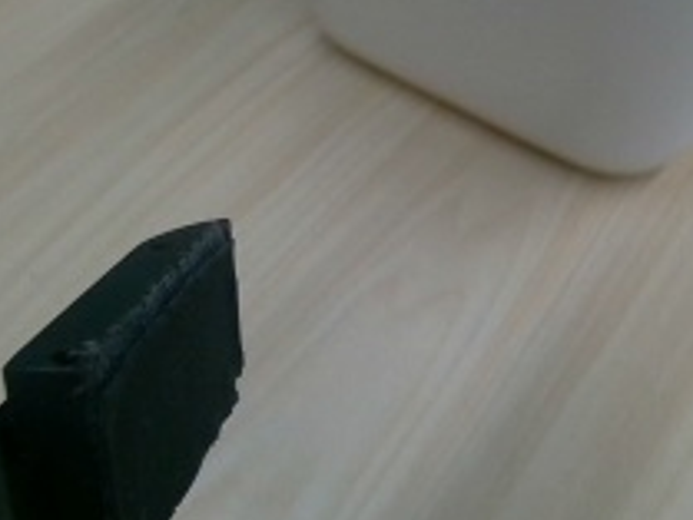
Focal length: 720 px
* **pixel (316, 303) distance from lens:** 0.242 metres
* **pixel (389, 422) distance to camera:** 0.217 metres
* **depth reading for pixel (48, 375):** 0.068 metres
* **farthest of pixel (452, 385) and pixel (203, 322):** Pixel (452, 385)
